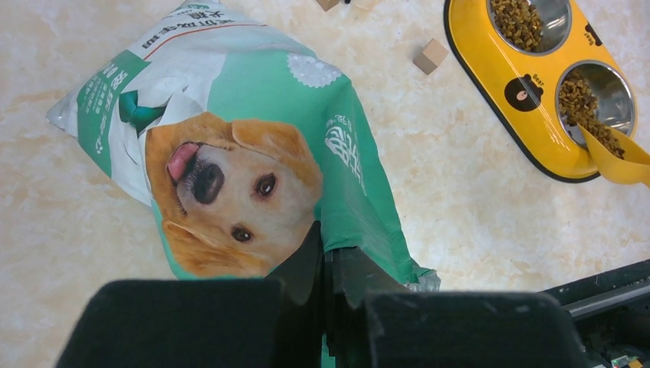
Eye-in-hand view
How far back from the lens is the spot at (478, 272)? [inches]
18.4
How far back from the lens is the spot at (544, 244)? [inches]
19.4
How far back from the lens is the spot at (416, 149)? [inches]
18.3
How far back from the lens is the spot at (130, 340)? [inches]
1.2
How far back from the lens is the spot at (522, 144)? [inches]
19.5
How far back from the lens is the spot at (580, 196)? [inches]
20.2
